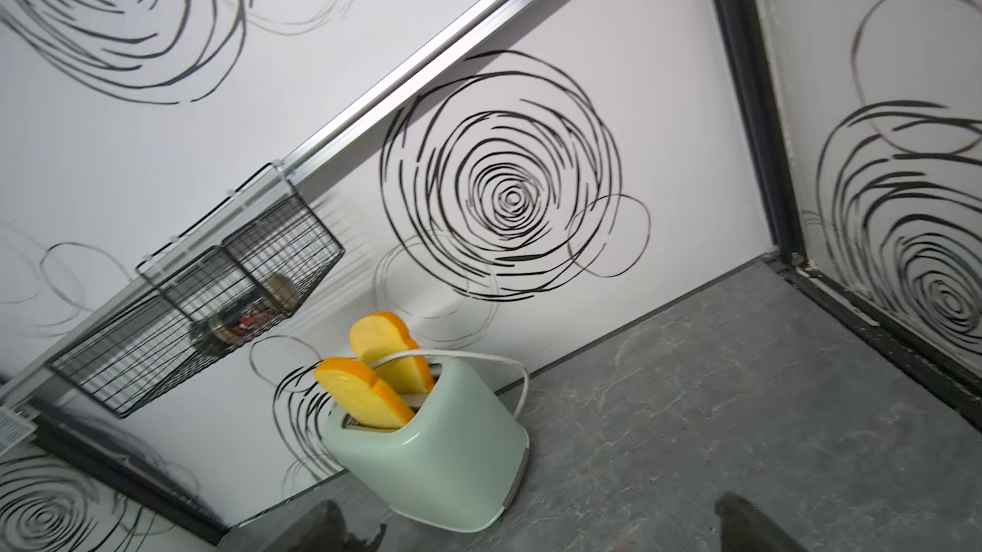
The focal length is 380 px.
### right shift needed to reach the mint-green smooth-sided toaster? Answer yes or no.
No.

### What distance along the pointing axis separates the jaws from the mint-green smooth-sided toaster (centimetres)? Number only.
21.0

